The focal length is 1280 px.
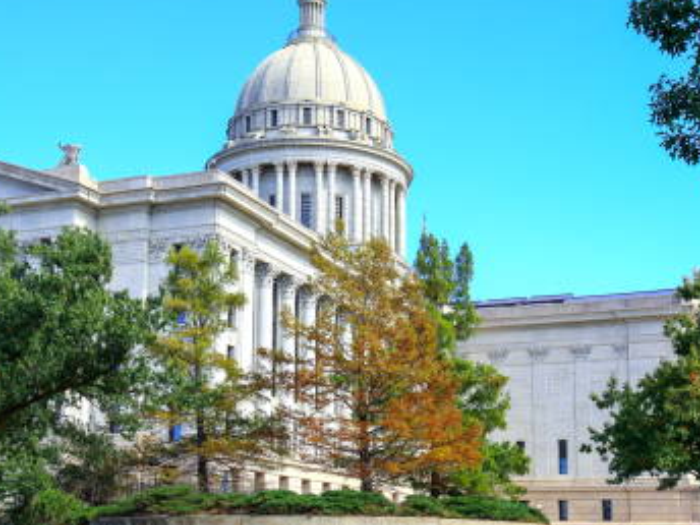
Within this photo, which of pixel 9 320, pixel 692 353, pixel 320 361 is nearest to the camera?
pixel 9 320

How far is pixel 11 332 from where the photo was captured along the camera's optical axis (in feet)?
116

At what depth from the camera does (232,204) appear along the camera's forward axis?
73.0 metres

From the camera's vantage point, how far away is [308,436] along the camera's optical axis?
169 feet

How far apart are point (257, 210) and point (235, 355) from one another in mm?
8920

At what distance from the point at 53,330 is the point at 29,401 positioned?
260 centimetres

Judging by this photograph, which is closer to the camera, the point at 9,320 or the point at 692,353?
the point at 9,320

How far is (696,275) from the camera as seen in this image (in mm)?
55937

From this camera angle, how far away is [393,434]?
50861 mm

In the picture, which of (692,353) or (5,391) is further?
(692,353)

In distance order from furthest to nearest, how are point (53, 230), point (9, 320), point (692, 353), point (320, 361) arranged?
point (53, 230) → point (320, 361) → point (692, 353) → point (9, 320)

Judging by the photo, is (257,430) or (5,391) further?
(257,430)

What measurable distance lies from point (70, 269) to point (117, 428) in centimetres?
2595

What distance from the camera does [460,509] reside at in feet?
168

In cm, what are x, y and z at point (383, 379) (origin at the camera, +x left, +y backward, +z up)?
(-134, -5136, -469)

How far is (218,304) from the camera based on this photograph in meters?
54.0

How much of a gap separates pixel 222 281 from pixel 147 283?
1889 cm

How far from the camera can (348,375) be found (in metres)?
51.9

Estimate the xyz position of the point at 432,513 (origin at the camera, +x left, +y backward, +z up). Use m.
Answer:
(-3.10, -48.52, -9.50)

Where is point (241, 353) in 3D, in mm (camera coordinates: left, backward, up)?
(6307, -73853, -5243)

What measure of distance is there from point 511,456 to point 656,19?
178 feet

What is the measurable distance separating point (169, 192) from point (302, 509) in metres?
31.0

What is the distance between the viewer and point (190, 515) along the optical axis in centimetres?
4522
